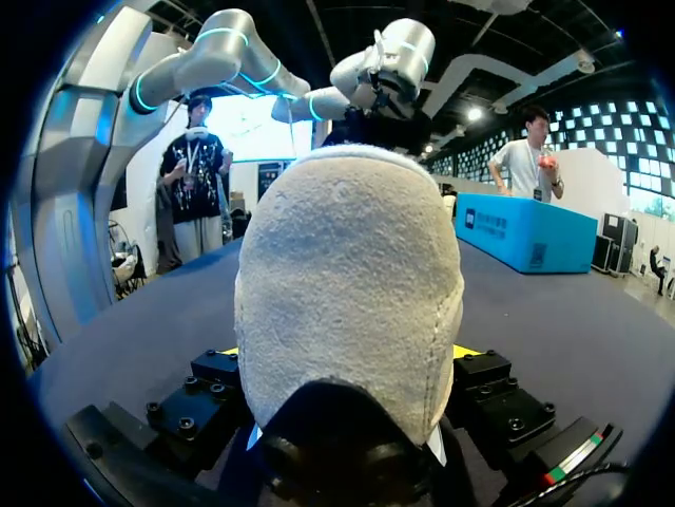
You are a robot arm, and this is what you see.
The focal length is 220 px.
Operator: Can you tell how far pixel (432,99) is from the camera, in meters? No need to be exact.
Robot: 4.48 meters
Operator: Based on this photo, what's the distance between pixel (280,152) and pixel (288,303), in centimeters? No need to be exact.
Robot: 196 centimeters
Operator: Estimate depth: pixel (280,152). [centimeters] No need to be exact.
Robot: 167 centimeters
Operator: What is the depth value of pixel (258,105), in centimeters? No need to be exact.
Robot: 145 centimeters
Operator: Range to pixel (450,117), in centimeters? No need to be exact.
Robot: 519 centimeters
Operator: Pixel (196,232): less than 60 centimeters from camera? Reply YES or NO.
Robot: NO
